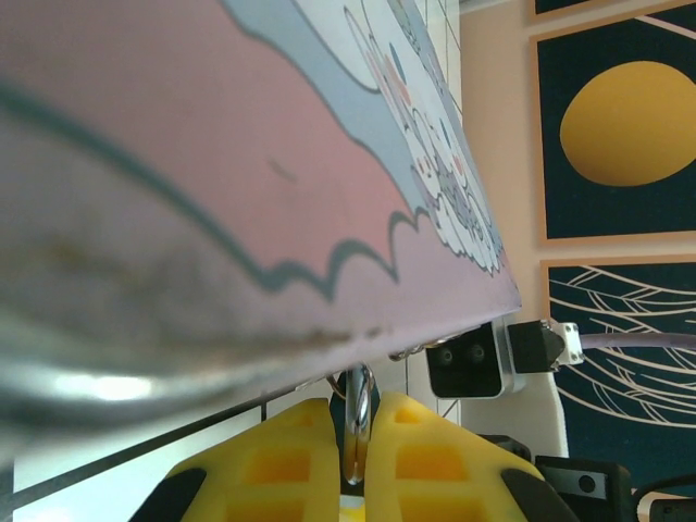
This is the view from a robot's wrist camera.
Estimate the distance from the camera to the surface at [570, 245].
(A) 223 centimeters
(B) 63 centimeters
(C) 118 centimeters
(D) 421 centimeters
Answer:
(B)
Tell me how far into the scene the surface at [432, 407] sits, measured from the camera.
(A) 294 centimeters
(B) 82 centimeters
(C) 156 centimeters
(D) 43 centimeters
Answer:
(D)
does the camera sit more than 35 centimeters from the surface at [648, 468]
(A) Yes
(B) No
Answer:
(A)
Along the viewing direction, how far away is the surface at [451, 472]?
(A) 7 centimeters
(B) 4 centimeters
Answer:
(A)
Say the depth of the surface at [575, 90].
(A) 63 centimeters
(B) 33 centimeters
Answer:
(A)
